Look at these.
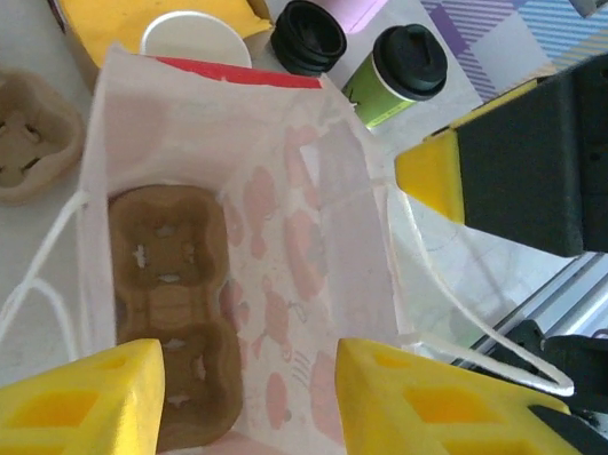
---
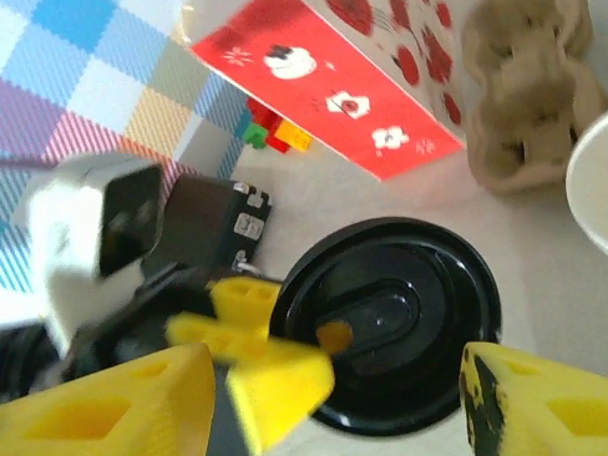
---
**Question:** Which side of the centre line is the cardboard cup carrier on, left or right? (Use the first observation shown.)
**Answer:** Left

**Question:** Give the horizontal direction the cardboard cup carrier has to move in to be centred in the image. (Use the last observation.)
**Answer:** Left

